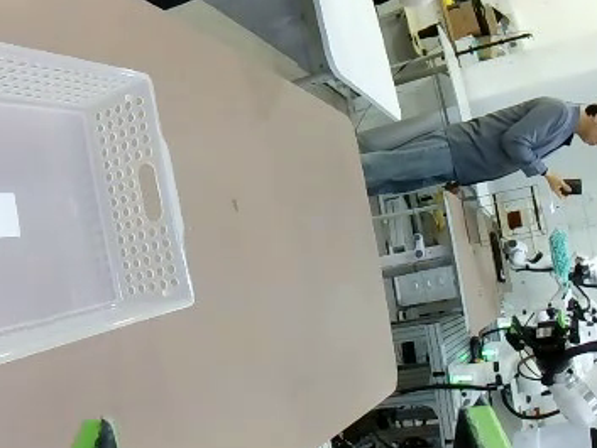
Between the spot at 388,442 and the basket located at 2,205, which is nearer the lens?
The basket located at 2,205.
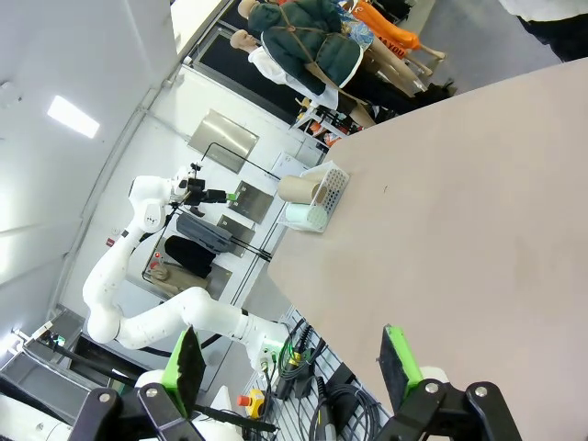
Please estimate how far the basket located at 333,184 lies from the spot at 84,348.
About 469.2 centimetres.
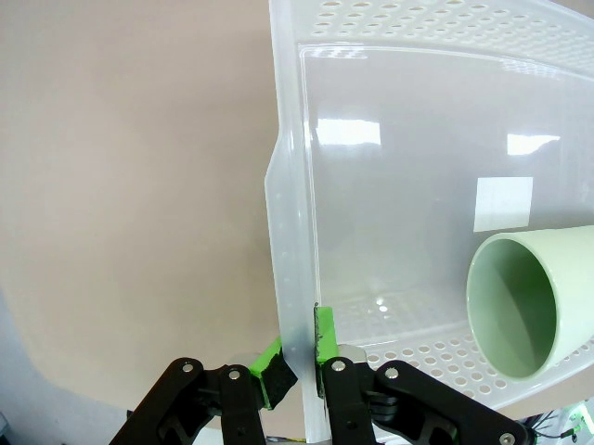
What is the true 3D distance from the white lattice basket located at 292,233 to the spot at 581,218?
About 25.9 centimetres.
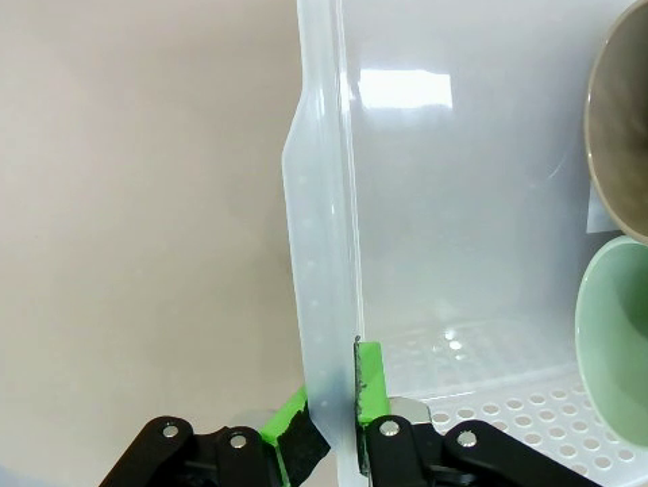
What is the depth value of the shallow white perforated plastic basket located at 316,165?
About 10.9 centimetres.
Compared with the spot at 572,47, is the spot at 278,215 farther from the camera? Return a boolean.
True
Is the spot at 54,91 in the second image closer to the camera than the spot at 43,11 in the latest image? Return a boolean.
False
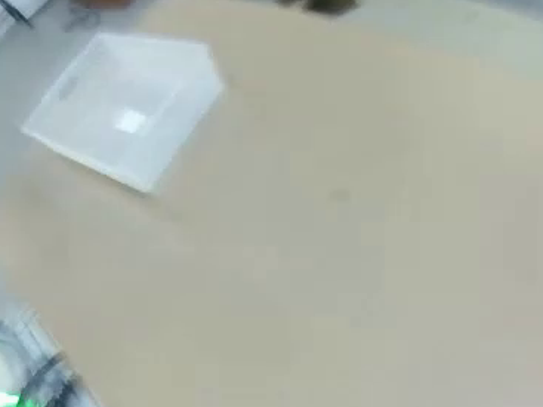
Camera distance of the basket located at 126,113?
About 82.7 centimetres.
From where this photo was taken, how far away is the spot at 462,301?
About 46.2 centimetres.
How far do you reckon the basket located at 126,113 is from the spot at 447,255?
About 55.3 centimetres.
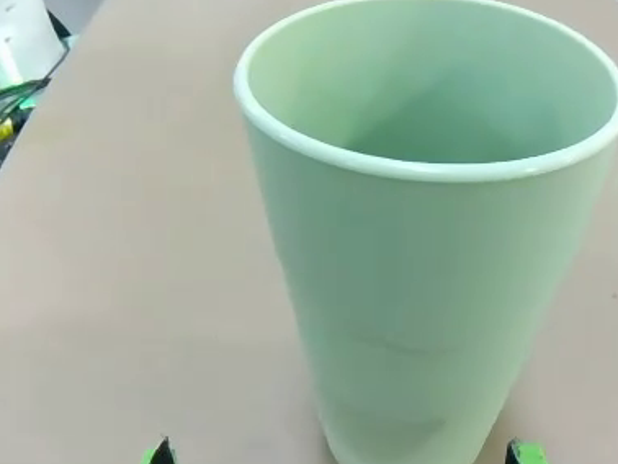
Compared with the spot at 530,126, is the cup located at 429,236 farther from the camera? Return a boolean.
False
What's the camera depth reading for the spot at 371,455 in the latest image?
About 18.7 centimetres.
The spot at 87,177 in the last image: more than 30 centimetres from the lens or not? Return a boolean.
True
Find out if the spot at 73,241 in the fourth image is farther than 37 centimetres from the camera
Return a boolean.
False
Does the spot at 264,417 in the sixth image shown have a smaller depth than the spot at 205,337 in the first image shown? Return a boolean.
True
